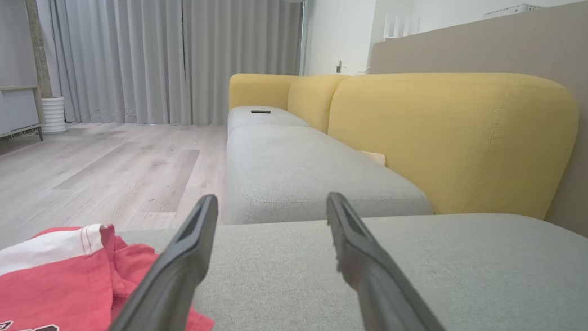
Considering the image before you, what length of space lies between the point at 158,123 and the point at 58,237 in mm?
3647

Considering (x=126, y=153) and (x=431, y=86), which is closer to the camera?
(x=431, y=86)

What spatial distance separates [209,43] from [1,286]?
3683 mm

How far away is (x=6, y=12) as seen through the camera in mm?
2262

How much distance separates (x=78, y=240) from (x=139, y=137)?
2.801m

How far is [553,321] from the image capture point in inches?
12.40

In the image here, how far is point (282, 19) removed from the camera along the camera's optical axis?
3518 millimetres

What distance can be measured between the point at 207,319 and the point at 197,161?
192.3 cm

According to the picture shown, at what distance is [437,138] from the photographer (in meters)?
0.862

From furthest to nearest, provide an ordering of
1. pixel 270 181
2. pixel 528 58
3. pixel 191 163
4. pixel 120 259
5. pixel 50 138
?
pixel 50 138 > pixel 191 163 > pixel 528 58 > pixel 270 181 > pixel 120 259

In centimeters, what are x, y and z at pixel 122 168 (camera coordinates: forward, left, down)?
(177.1, 116.3, 1.9)

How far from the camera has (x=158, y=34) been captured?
321.5cm

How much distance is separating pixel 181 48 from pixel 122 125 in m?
1.202

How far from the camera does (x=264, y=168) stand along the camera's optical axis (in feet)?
2.812

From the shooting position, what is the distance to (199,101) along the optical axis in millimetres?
3554

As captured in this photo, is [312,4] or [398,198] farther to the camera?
[312,4]

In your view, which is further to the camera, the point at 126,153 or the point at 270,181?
the point at 126,153

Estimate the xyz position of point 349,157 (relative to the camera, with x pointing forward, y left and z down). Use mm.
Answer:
(1038, -203, -29)

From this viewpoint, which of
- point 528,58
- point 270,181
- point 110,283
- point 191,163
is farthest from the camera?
point 191,163

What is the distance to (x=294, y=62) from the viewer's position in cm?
370.0

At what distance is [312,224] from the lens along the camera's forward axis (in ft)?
1.711

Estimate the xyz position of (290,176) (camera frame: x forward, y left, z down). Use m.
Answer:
(0.792, 0.012, 0.032)

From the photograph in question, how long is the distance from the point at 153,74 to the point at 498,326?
12.598ft
